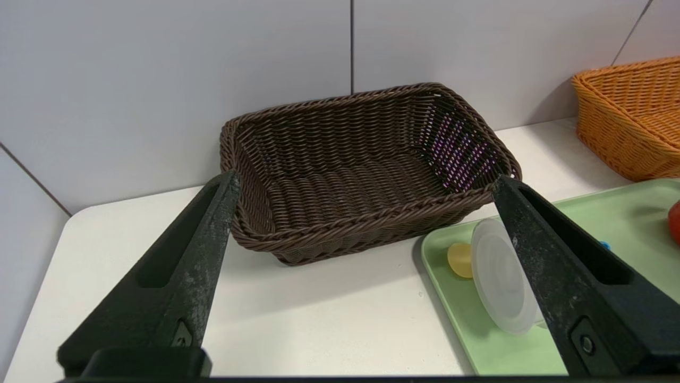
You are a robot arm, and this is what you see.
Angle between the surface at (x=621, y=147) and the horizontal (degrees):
70
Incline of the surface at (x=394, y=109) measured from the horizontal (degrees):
84
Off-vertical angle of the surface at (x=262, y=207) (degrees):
17
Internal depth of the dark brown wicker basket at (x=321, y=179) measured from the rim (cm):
9.4
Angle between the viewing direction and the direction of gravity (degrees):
44
